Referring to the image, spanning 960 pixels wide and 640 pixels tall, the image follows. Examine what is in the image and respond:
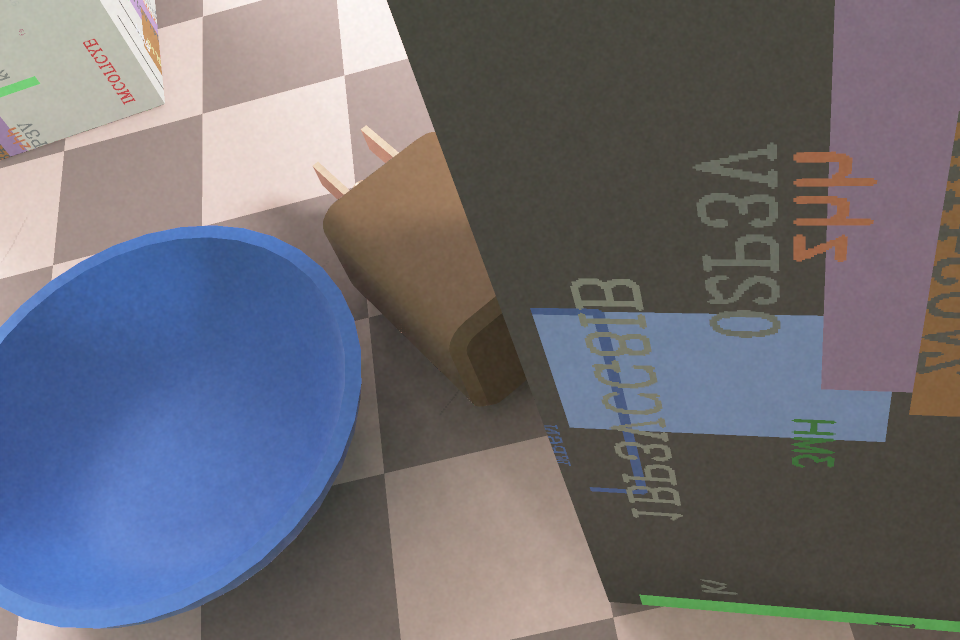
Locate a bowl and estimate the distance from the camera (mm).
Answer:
(168,423), 233 mm

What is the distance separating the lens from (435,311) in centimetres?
20.5

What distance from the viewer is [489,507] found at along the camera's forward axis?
8.34 inches

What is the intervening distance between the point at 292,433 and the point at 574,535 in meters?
0.059

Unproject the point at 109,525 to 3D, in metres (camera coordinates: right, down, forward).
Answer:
(-0.071, 0.039, 0.223)

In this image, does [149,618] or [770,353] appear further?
[149,618]

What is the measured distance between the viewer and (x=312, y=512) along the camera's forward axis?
19.6 centimetres

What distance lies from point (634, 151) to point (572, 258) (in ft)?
0.057

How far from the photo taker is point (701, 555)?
0.173 metres

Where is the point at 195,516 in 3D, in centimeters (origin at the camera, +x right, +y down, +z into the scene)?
(-5.4, 3.7, 22.0)

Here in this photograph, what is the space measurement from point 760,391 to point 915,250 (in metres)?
0.030

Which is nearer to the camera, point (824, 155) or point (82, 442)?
point (824, 155)

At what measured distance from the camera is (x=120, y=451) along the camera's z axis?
232mm

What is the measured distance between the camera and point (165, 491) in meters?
0.224

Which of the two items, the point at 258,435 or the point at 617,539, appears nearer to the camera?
the point at 617,539

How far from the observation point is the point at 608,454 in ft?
0.490

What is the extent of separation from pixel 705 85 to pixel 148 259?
167mm

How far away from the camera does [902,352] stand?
118 millimetres
